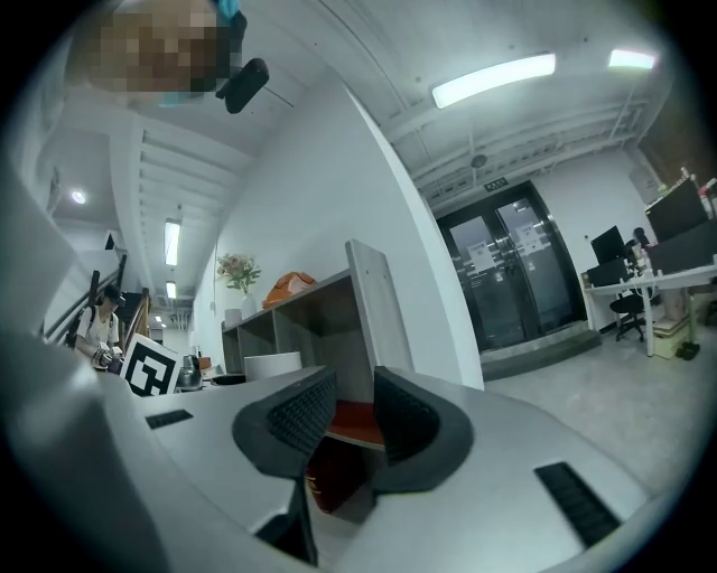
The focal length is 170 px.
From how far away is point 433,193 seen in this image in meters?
2.387

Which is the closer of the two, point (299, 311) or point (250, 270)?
point (299, 311)

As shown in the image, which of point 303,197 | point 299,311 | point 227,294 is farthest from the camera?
point 227,294

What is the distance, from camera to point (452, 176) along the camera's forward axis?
202.2 cm

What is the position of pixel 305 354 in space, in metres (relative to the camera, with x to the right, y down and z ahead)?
(-0.137, 0.184, 0.417)

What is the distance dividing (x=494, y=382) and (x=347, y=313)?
2.517 metres

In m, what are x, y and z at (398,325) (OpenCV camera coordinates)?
(0.077, 0.077, 0.312)

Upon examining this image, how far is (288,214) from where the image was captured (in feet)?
2.153

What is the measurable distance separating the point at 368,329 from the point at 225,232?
1867 mm

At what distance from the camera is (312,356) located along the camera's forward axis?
16.98 inches

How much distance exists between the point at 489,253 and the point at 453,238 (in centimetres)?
66.4

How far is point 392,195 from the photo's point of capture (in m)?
0.382

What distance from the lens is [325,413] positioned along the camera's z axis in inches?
3.53

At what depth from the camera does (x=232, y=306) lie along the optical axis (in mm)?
1084

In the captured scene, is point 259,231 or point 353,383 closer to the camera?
point 353,383

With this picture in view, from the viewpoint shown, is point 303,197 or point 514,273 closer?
point 303,197

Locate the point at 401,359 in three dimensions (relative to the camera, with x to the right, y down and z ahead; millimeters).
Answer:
(78, 133, 279)

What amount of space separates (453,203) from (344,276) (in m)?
3.068

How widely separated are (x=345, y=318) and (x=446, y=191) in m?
2.928

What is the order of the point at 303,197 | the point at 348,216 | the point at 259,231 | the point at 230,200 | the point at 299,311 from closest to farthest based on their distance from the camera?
the point at 299,311, the point at 348,216, the point at 303,197, the point at 259,231, the point at 230,200

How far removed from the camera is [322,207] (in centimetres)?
52.7

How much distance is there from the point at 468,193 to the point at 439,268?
2821 mm

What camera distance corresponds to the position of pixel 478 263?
2464 millimetres
